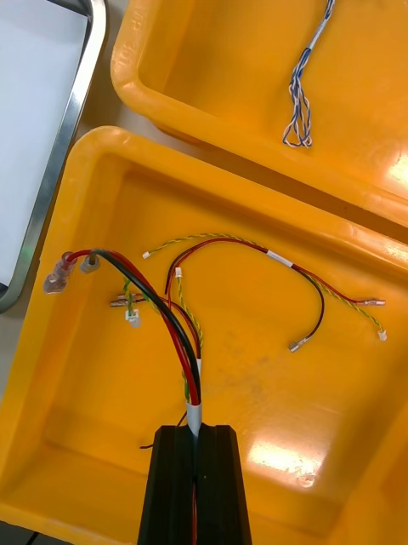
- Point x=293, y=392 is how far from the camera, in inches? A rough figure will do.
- 12 inches
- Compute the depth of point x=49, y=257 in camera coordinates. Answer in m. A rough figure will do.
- 0.21 meters
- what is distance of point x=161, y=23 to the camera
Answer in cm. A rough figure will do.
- 19 centimeters
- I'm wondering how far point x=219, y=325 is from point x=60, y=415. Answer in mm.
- 173 millimeters
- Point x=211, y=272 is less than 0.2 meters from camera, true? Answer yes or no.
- No
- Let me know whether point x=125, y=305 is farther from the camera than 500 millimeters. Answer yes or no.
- No
